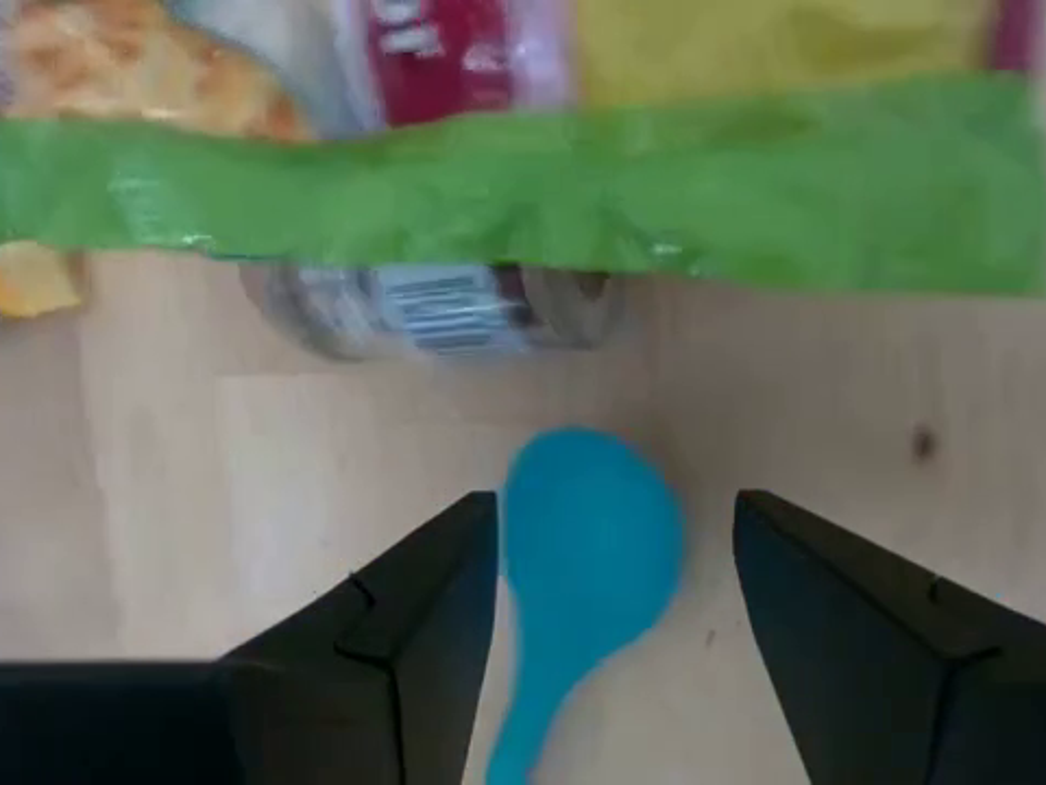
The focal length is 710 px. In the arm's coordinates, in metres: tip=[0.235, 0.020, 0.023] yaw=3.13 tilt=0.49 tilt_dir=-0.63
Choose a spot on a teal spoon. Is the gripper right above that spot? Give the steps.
Teal spoon: pixel (587, 554)
Where the gripper would land: (658, 486)
Error right in the image ≈ -0.014 m
Error up in the image ≈ -0.014 m
Image right, in the arm's axes = (cos(yaw), sin(yaw)) = (cos(3.13), sin(3.13)) = (-1.000, 0.012)
Image up, in the arm's axes = (-sin(yaw), cos(yaw)) = (-0.012, -1.000)
Move = error right × image right + error up × image up = -0.014 × (-1.000, 0.012) + (-0.014) × (-0.012, -1.000) = (0.014, 0.014) m
Target = tip + move = (0.235, 0.020) + (0.014, 0.014) = (0.249, 0.034) m
Length of the move = √(0.014² + 0.014²) = 0.01980 m
Lined up (within 0.02 m)? 0.01980 < 0.02, so yes
